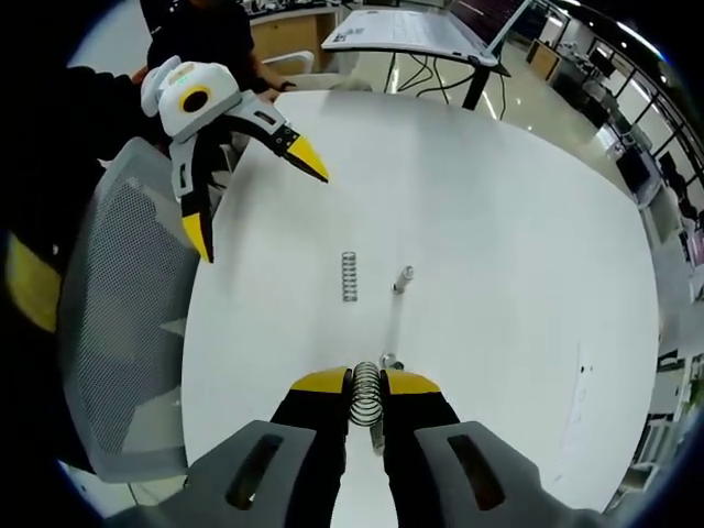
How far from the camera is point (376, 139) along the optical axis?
0.318m

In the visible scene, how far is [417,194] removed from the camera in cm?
28.7

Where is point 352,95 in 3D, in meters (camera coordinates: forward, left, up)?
(0.358, 0.015, 0.333)

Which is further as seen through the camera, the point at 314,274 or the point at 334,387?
the point at 314,274

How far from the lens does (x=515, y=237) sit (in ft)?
0.898

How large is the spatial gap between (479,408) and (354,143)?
39.4 centimetres

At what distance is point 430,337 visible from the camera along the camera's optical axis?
0.235 meters

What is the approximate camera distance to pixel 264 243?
26.4cm

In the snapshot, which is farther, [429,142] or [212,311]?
[429,142]

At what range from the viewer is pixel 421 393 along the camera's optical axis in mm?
82

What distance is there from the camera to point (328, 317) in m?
0.240

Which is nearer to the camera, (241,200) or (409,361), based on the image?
(409,361)

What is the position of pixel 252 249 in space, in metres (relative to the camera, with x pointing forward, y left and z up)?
(0.262, 0.132, 0.023)

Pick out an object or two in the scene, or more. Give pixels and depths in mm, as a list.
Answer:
- spring (365,394): 104 mm

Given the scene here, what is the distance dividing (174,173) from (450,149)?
37.3 centimetres

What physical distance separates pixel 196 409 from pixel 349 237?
299 mm

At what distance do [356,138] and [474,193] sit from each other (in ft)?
0.635

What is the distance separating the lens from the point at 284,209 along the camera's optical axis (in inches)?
10.95
